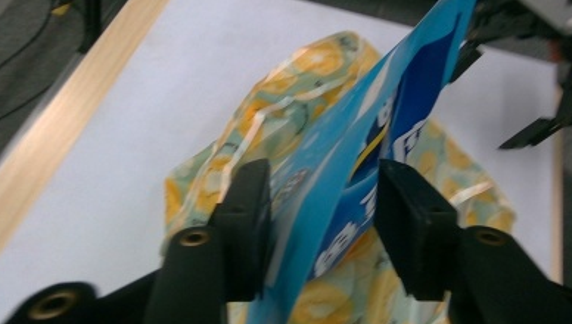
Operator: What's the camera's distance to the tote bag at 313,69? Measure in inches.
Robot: about 11.0 inches
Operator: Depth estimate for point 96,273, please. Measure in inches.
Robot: about 11.6 inches
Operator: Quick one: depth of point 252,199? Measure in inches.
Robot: about 3.1 inches
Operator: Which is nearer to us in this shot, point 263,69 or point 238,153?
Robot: point 238,153
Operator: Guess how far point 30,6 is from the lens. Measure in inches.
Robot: about 49.3 inches
